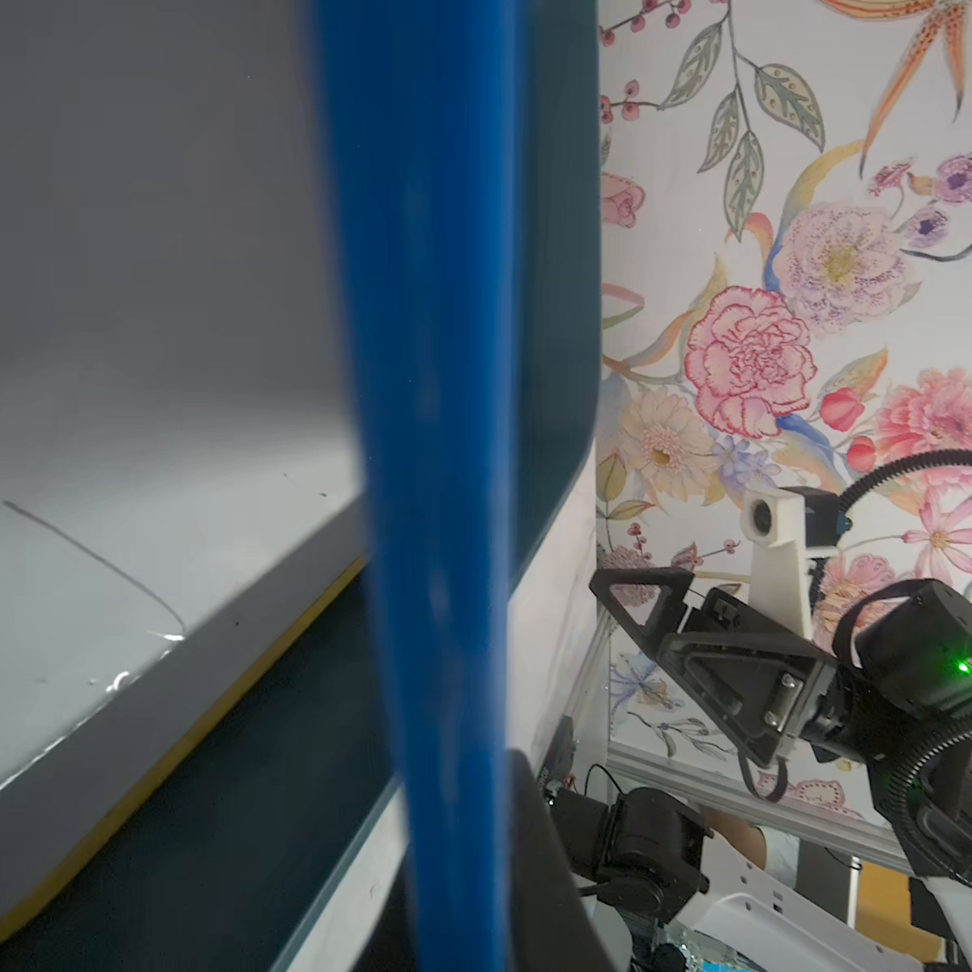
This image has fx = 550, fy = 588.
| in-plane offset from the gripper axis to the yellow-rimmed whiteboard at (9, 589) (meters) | 0.10 to the left, then 0.02 up |
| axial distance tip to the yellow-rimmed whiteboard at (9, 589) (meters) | 0.03 |
